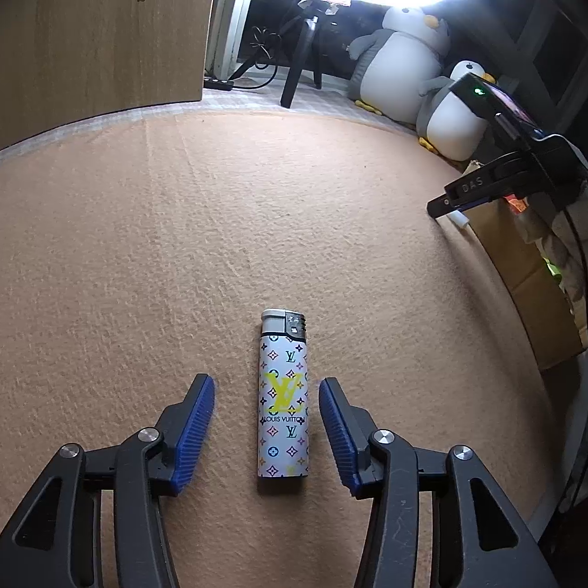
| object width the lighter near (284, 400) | 2.2 centimeters. |
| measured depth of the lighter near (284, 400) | 11.7 centimeters. |
